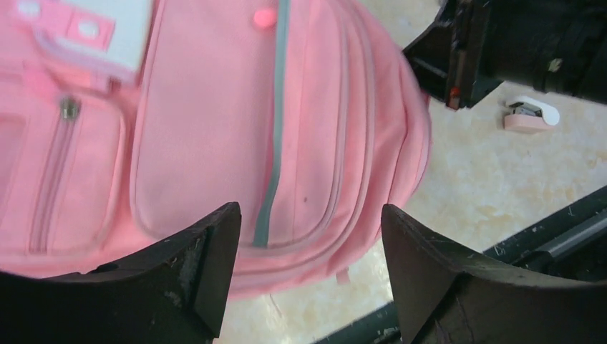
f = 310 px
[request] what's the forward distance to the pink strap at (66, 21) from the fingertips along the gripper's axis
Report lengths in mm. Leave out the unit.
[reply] 140
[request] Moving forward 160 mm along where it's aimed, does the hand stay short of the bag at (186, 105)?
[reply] No
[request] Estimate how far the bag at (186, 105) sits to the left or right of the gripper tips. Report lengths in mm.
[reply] left 92
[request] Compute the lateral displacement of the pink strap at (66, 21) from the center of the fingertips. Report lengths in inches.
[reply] left 6.8
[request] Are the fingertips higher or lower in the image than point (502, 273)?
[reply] Higher
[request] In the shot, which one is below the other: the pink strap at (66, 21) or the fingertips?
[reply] The fingertips
